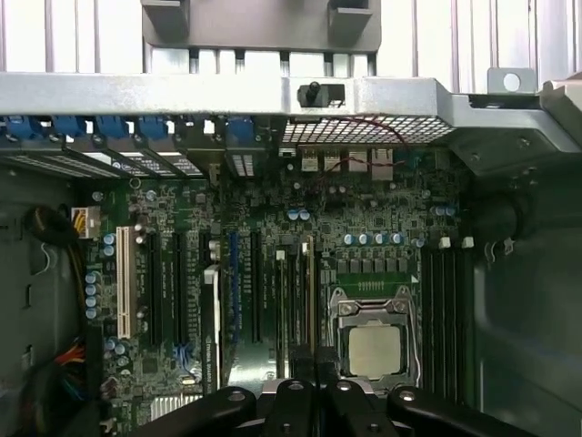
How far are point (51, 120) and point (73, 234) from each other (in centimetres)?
9.5

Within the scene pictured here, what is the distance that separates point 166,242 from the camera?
289mm

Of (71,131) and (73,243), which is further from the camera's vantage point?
(73,243)

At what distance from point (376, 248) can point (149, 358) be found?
0.20 m

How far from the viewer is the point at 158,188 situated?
290 millimetres

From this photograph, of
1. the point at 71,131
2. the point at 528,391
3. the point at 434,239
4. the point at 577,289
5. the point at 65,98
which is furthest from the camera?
the point at 434,239

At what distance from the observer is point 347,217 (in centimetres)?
30.2

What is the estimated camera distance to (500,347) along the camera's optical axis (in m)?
0.28

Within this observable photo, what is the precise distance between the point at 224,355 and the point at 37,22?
0.31m

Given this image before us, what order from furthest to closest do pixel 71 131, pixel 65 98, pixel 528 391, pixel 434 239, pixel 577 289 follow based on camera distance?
pixel 434 239
pixel 528 391
pixel 577 289
pixel 71 131
pixel 65 98

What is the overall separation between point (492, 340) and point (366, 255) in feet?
0.40

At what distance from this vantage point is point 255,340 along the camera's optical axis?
289 millimetres

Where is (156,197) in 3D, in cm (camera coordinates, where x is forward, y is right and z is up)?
(29.0, -10.7, 2.2)

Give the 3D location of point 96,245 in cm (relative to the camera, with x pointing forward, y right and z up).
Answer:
(28.4, -15.3, -1.7)

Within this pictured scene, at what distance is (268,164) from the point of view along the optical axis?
0.29 meters

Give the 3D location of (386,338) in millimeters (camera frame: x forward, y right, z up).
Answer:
(296, 79, -94)

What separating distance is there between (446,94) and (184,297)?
23.2cm

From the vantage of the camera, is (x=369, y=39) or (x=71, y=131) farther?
(x=369, y=39)

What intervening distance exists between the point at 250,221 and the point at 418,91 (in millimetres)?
176

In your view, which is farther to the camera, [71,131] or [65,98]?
[71,131]

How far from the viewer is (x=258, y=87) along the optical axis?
0.480ft

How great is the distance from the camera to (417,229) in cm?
30.6

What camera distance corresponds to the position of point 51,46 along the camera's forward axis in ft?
0.99
